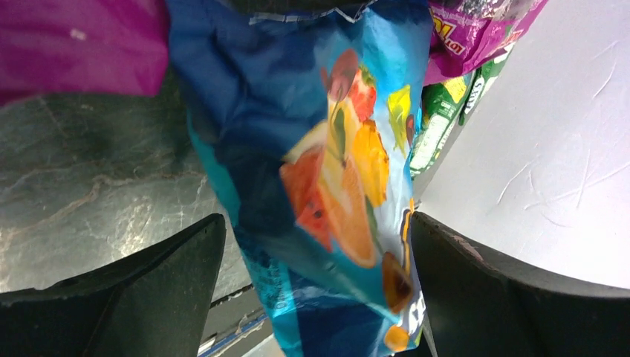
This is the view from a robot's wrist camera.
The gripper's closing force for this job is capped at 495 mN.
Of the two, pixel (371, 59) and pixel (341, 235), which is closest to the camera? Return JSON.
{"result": "pixel (341, 235)"}
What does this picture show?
A shiny blue bag with colourful fruit-like pictures sits between two dark gripper fingers, with purple-pink and green packets near a dark marbled surface.
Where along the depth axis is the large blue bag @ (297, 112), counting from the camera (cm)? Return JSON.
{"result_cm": 10.4}
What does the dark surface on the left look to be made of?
Stone or a marble-look material
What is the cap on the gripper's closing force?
The closing force is capped at 495 mN.
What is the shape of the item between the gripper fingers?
Long and roughly rectangular
